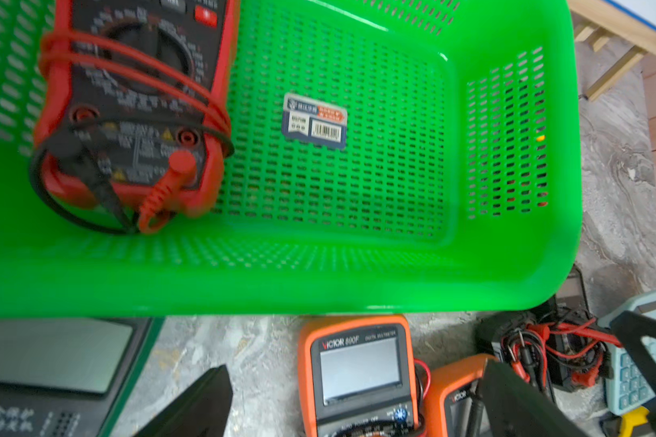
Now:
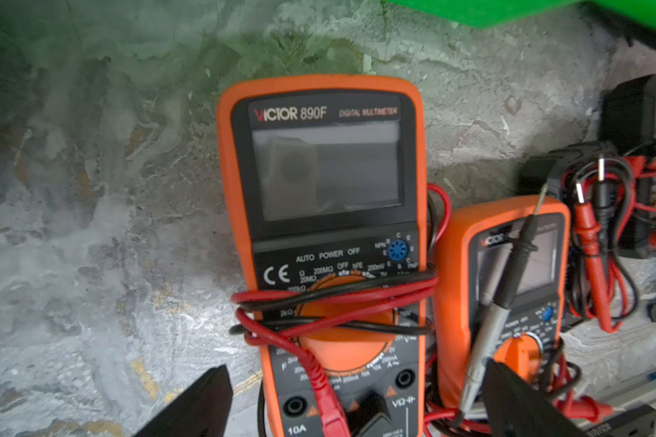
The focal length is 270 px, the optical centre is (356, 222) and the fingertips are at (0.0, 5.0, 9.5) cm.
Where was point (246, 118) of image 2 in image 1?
[317, 346]
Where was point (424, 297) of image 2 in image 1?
out of view
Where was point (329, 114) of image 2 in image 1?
[359, 339]
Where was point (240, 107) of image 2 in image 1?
[315, 342]
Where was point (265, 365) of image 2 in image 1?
out of view
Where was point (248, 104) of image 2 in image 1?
[319, 340]
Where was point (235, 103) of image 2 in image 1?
[313, 340]
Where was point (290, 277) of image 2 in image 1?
out of view
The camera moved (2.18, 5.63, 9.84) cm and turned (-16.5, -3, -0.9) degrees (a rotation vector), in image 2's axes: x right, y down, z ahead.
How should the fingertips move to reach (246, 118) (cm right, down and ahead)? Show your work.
Match in image 1: (317, 346)
Lens distortion: small, but non-square pixels can throw off triangulation
Depth by eye ≈ 9.5 cm
Right of the camera ≈ -3.9 cm
Down from the camera ≈ -3.4 cm
Offset = (right, down, depth) - fingertips = (-3.9, -3.4, 9.5) - (0.0, 5.0, 9.5) = (-3.9, -8.4, 0.0) cm
Would closing now pinch that exact spot? no
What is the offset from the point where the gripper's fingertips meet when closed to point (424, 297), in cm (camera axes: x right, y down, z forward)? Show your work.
Match in image 1: out of view, so can't triangulate
Depth by eye ≈ 11.5 cm
Right of the camera ≈ 2.9 cm
Down from the camera ≈ 3.0 cm
Offset = (right, down, depth) - fingertips = (2.9, 3.0, 11.5) - (0.0, 5.0, 9.5) = (2.9, -2.0, 2.0) cm
Would closing now pinch that exact spot? no
